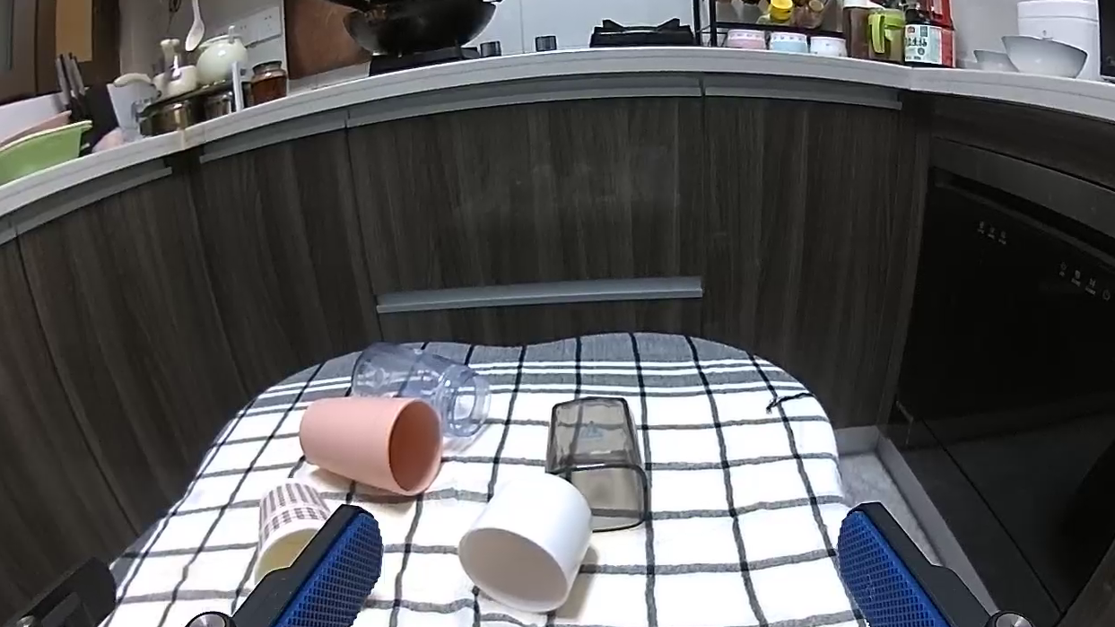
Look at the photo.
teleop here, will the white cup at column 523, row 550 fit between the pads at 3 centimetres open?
No.
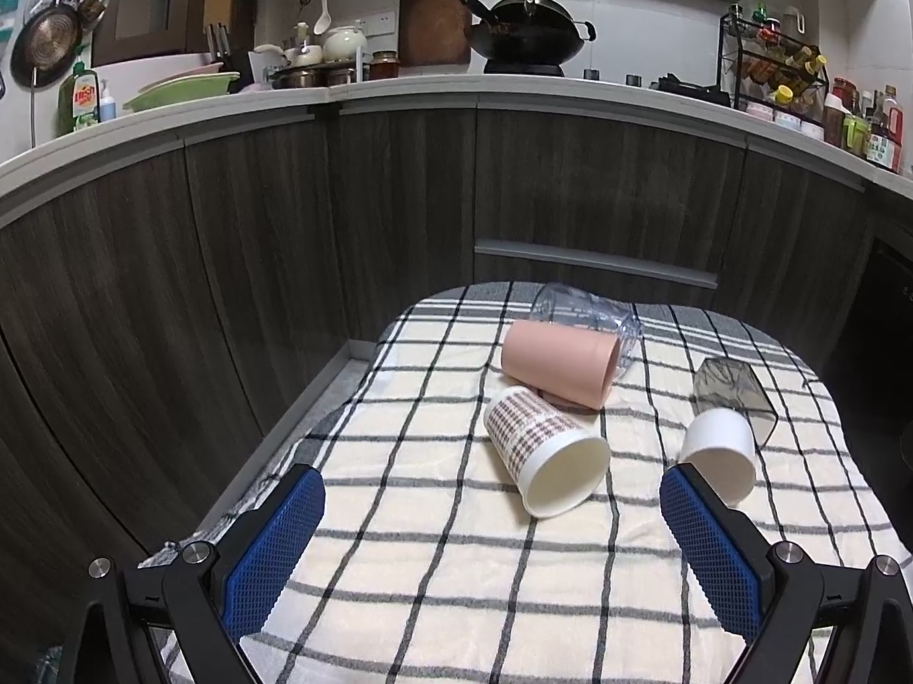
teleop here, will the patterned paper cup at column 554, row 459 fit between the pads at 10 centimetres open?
Yes.
